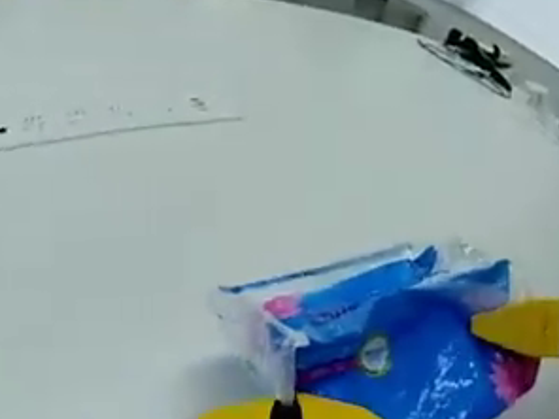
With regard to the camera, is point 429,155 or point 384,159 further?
point 429,155

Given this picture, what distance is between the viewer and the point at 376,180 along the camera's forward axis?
0.392 metres

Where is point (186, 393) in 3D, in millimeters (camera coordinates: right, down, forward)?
(-46, 90, 179)

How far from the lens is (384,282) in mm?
170

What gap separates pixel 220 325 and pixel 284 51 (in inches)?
20.37

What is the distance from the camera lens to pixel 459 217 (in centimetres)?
39.3

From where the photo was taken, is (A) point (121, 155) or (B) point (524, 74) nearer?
(A) point (121, 155)

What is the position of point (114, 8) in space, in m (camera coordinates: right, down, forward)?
(-0.286, -0.349, 0.590)

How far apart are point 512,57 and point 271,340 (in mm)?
2475

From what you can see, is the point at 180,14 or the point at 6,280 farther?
the point at 180,14

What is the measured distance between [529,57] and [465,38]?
2.750 feet

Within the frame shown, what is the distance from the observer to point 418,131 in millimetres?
540

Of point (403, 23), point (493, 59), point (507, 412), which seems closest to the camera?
point (507, 412)

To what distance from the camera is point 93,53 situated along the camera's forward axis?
43.1 centimetres

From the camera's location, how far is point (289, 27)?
2.511ft

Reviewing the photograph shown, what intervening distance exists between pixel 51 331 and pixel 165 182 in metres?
0.146

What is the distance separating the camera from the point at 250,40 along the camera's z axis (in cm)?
61.8

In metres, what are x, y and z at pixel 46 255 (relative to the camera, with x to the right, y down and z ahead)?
(-0.140, 0.027, 0.211)

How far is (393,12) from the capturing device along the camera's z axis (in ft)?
6.760

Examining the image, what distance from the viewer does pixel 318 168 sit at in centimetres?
37.4

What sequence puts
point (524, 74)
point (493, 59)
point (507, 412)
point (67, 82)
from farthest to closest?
point (524, 74) → point (493, 59) → point (67, 82) → point (507, 412)

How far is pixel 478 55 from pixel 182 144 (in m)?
1.429

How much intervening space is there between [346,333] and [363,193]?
24.4 cm
